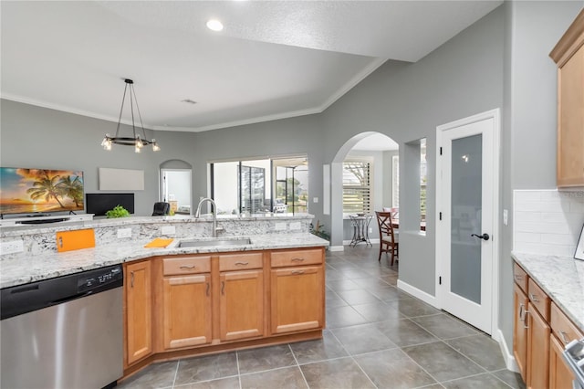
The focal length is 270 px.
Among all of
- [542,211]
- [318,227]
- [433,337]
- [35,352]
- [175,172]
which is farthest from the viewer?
[175,172]

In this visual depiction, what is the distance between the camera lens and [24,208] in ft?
17.0

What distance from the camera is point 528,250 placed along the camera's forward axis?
2.12 meters

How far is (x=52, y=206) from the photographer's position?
5.55 meters

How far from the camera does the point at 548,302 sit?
4.56 feet

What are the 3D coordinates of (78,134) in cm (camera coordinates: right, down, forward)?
(-484, -135, 620)

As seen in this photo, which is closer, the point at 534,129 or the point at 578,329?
the point at 578,329

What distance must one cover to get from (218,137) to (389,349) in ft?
21.8

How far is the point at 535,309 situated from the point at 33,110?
8050 mm

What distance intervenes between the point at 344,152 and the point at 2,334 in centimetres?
526

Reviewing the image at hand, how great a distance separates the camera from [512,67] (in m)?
2.17

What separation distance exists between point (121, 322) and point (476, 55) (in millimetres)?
3808

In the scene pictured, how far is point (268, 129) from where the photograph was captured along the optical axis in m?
6.89

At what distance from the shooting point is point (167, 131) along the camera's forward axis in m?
7.71

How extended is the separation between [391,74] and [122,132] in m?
6.55

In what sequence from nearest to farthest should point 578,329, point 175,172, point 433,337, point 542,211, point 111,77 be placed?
point 578,329 < point 542,211 < point 433,337 < point 111,77 < point 175,172

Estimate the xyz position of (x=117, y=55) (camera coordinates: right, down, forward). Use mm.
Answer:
(-2399, -1911, 3758)

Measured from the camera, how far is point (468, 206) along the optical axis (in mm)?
2852

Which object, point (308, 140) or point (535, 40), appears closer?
point (535, 40)

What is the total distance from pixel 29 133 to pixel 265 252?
6085 millimetres

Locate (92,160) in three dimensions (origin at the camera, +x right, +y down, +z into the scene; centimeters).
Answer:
(-467, -80, 641)

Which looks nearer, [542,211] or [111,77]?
[542,211]

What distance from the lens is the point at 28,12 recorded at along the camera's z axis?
2818 millimetres
